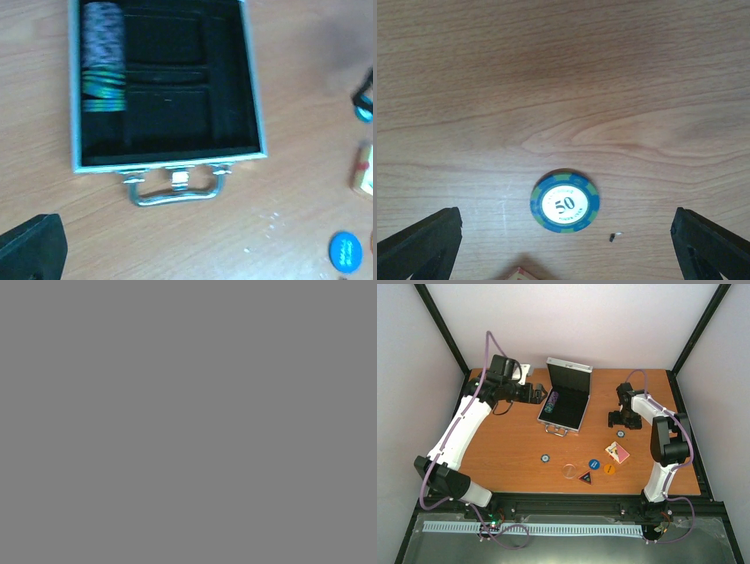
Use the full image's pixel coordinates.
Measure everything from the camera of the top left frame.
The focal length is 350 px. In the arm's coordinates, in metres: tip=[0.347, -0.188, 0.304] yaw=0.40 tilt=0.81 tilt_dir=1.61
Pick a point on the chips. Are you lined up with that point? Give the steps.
Chips: pixel (104, 55)
Going straight down, the gripper lands at: (123, 223)
Error right in the image ~ -0.038 m
Error up in the image ~ 0.163 m
Image right, in the arm's axes = (cos(yaw), sin(yaw)) = (cos(0.40), sin(0.40)) = (0.921, 0.389)
Image up, in the arm's axes = (-sin(yaw), cos(yaw)) = (-0.389, 0.921)
Move = error right * image right + error up * image up = -0.038 * (0.921, 0.389) + 0.163 * (-0.389, 0.921) = (-0.098, 0.135) m
Goal = tip + move = (0.347, -0.188) + (-0.098, 0.135) = (0.249, -0.053) m
Distance to move = sqrt((-0.098)**2 + 0.135**2) = 0.167 m
Lined up (within 0.02 m)? 0.167 >= 0.02, so no
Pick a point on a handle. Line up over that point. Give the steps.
Handle: pixel (174, 189)
Going straight down, the gripper lands at: (123, 223)
Error right in the image ~ 0.049 m
Error up in the image ~ 0.035 m
Image right, in the arm's axes = (cos(yaw), sin(yaw)) = (cos(0.40), sin(0.40)) = (0.921, 0.389)
Image up, in the arm's axes = (-sin(yaw), cos(yaw)) = (-0.389, 0.921)
Move = error right * image right + error up * image up = 0.049 * (0.921, 0.389) + 0.035 * (-0.389, 0.921) = (0.032, 0.051) m
Goal = tip + move = (0.347, -0.188) + (0.032, 0.051) = (0.379, -0.137) m
Distance to move = sqrt(0.032**2 + 0.051**2) = 0.060 m
Lined up before moving (within 0.02 m)? 0.060 >= 0.02, so no
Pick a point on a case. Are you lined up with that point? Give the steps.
Case: pixel (166, 153)
Going straight down, the gripper lands at: (123, 223)
Error right in the image ~ 0.034 m
Error up in the image ~ 0.070 m
Image right, in the arm's axes = (cos(yaw), sin(yaw)) = (cos(0.40), sin(0.40)) = (0.921, 0.389)
Image up, in the arm's axes = (-sin(yaw), cos(yaw)) = (-0.389, 0.921)
Move = error right * image right + error up * image up = 0.034 * (0.921, 0.389) + 0.070 * (-0.389, 0.921) = (0.004, 0.078) m
Goal = tip + move = (0.347, -0.188) + (0.004, 0.078) = (0.351, -0.110) m
Distance to move = sqrt(0.004**2 + 0.078**2) = 0.078 m
Lined up (within 0.02 m)? 0.078 >= 0.02, so no
